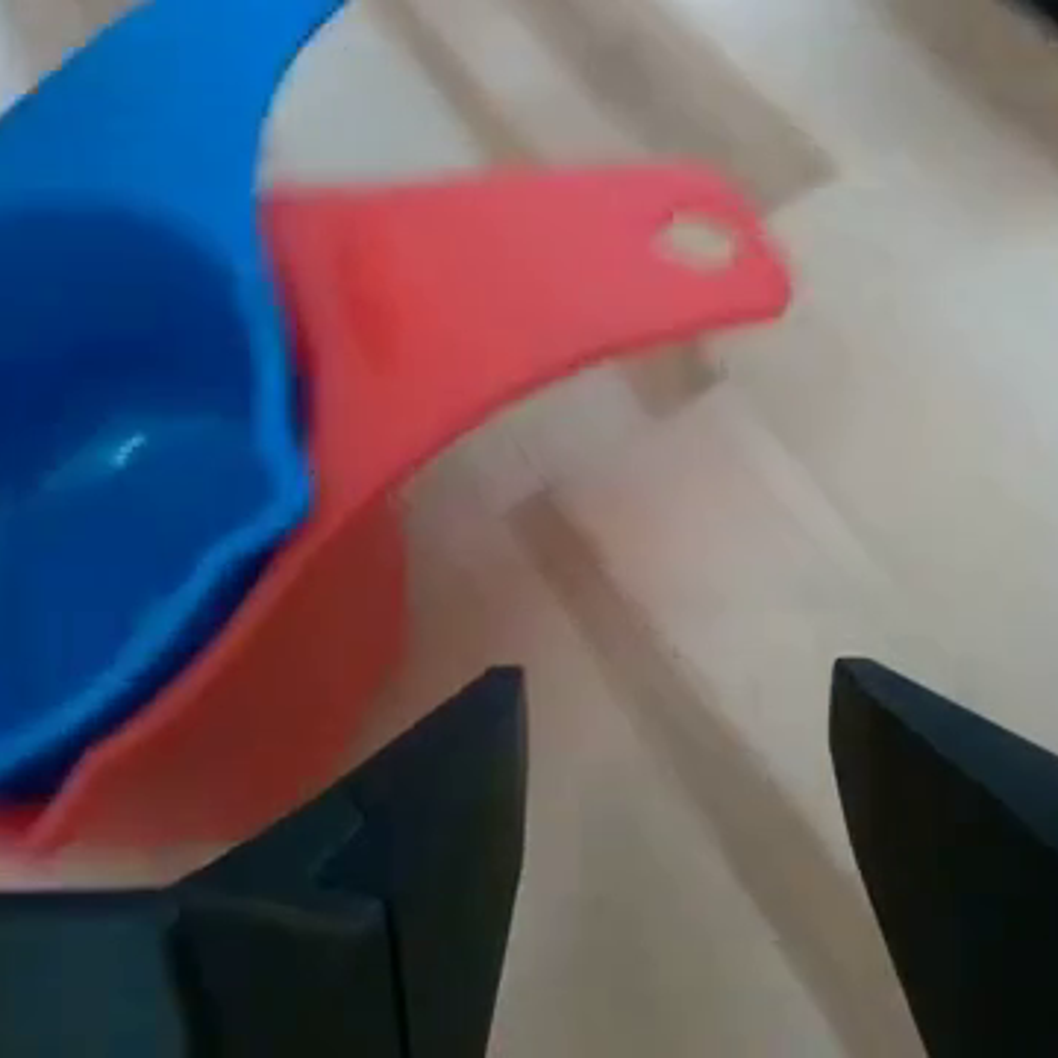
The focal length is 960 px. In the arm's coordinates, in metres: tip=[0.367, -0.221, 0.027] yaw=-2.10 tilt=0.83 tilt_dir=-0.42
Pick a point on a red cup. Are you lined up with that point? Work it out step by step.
Red cup: at (260, 621)
Where the gripper would land, going straight down: (684, 770)
Offset right in the image ≈ -0.041 m
Offset up in the image ≈ 0.003 m
Image right, in the arm's axes = (cos(yaw), sin(yaw)) = (cos(-2.10), sin(-2.10)) = (-0.505, -0.863)
Image up, in the arm's axes = (-sin(yaw), cos(yaw)) = (0.863, -0.505)
Move = offset right × image right + offset up × image up = -0.041 × (-0.505, -0.863) + 0.003 × (0.863, -0.505) = (0.023, 0.034) m
New position = tip + move = (0.367, -0.221) + (0.023, 0.034) = (0.390, -0.187) m
Distance to move = √(0.023² + 0.034²) = 0.041 m
Lined up (within 0.02 m)? 0.041 ≥ 0.02, so no
